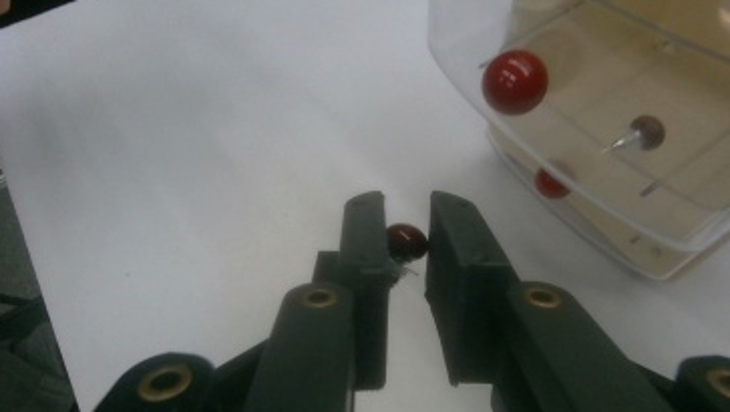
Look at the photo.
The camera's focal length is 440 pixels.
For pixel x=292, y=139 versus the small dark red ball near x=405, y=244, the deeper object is pixel x=292, y=139.
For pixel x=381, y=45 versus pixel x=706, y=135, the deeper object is pixel x=381, y=45.
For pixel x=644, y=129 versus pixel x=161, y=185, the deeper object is pixel x=161, y=185.
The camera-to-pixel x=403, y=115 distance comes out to 0.302 m.
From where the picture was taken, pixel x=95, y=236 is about 0.269 m away.
